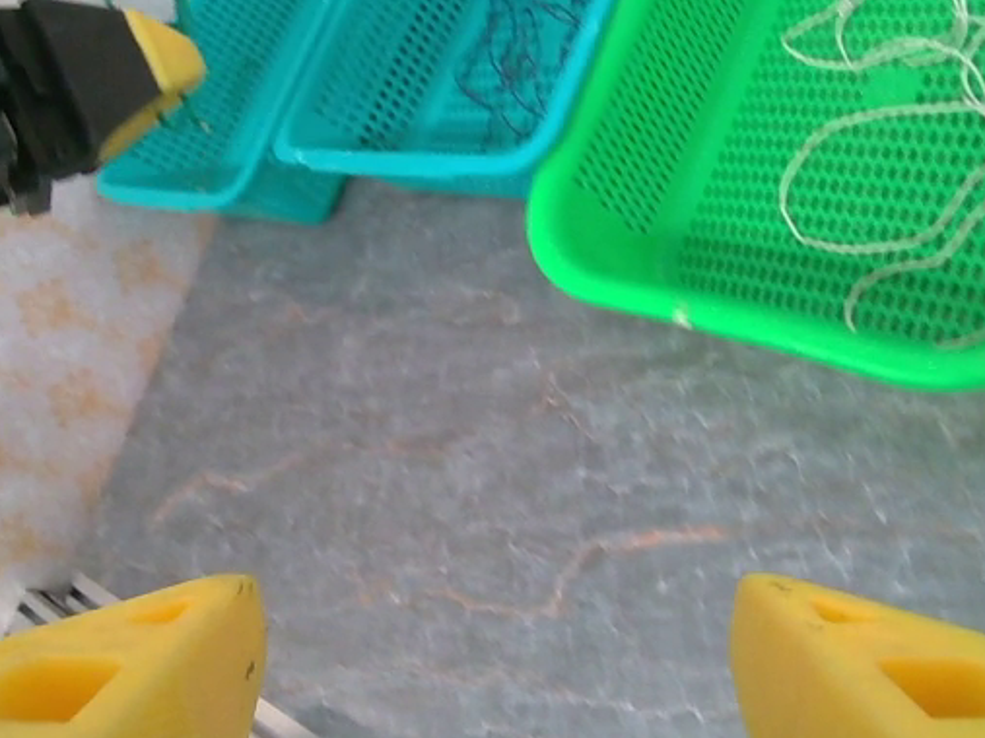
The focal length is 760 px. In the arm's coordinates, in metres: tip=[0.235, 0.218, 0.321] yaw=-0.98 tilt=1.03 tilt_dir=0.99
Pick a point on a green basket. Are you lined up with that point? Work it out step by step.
Green basket: at (655, 222)
Going straight down, the gripper lands at: (886, 671)
Gap right in the image ≈ -0.074 m
Gap up in the image ≈ 0.250 m
Image right, in the arm's axes = (cos(yaw), sin(yaw)) = (cos(-0.98), sin(-0.98)) = (0.557, -0.830)
Image up, in the arm's axes = (-sin(yaw), cos(yaw)) = (0.830, 0.557)
Move = gap right · image right + gap up · image up = -0.074 · (0.557, -0.830) + 0.250 · (0.830, 0.557) = (0.166, 0.201) m
New position = tip + move = (0.235, 0.218) + (0.166, 0.201) = (0.401, 0.419) m
Distance to move = √(0.166² + 0.201²) = 0.261 m
Lined up (within 0.02 m)? 0.261 ≥ 0.02, so no
